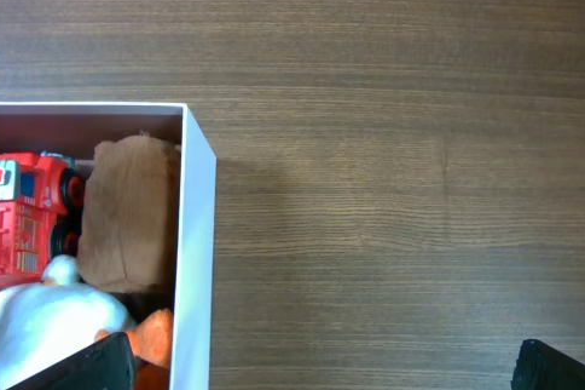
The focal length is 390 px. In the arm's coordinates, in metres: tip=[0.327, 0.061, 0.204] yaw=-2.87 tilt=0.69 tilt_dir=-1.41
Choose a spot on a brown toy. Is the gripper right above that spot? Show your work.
Brown toy: at (126, 254)
Going straight down, the gripper lands at: (305, 326)
Offset right in the picture ≈ -0.112 m
Offset up in the picture ≈ 0.043 m
Picture right, in the arm's axes = (cos(yaw), sin(yaw)) = (cos(-2.87), sin(-2.87)) = (-0.963, -0.268)
Picture up, in the arm's axes = (-sin(yaw), cos(yaw)) = (0.268, -0.963)
Move = offset right × picture right + offset up × picture up = -0.112 × (-0.963, -0.268) + 0.043 × (0.268, -0.963) = (0.119, -0.011) m
New position = tip + move = (0.327, 0.061) + (0.119, -0.011) = (0.446, 0.050) m
Length of the move = √(0.119² + (-0.011)²) = 0.120 m
Lined up (within 0.02 m)? 0.120 ≥ 0.02, so no
